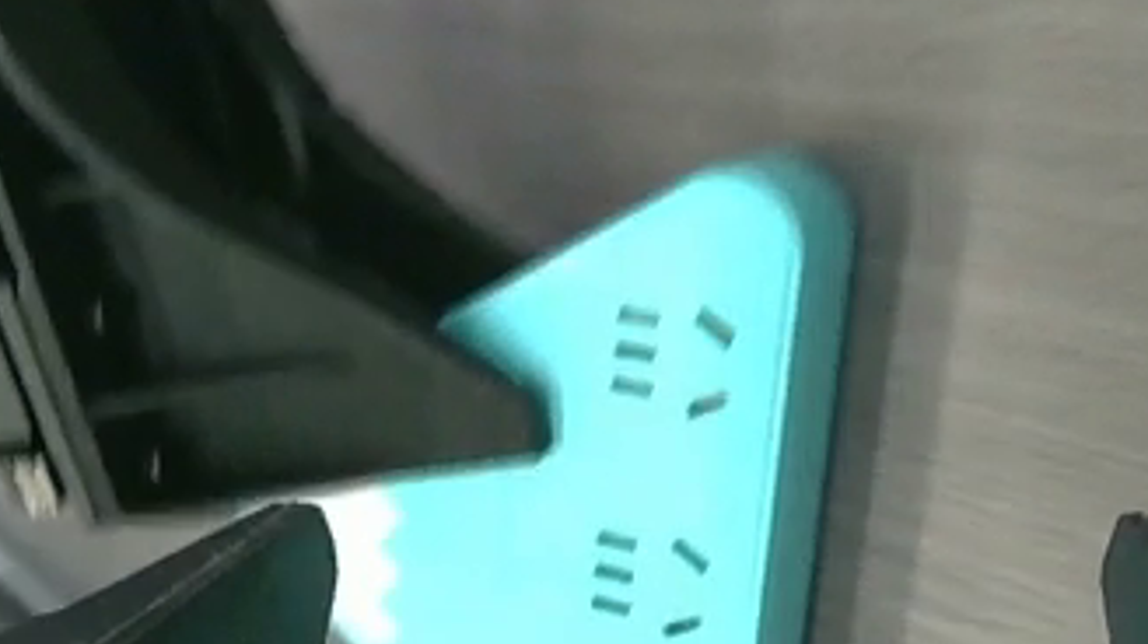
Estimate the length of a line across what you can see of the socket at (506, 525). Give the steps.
Actual span: about 9.7 cm
Opposite edges: (320, 503), (813, 563)
Span in the image = sqrt((813 - 320)^2 + (563 - 503)^2) = 497 px
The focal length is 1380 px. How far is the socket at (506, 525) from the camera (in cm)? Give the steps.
Depth = focal length * actual span / span in the image = 1380 * 9.7 / 497 = 26.9 cm
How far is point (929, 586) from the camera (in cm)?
24.8
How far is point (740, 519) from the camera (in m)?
0.243
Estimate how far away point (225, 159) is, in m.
0.278
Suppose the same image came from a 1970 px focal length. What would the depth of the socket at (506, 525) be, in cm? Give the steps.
Depth = focal length * actual span / span in the image = 1970 * 9.7 / 497 = 38.4 cm
